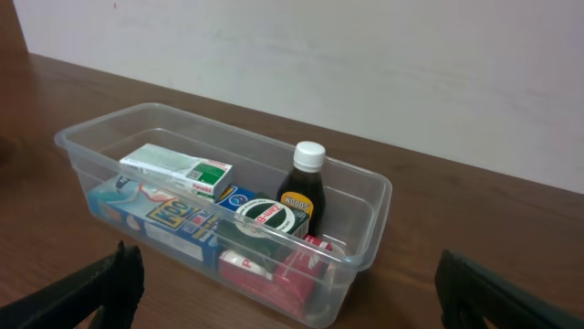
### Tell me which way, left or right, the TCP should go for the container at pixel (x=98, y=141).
left

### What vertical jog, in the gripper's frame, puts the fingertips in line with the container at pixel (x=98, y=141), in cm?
down: 4.4 cm

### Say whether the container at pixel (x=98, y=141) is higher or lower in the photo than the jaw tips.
higher

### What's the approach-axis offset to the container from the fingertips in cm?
23.8 cm

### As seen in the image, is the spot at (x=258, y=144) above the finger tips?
yes

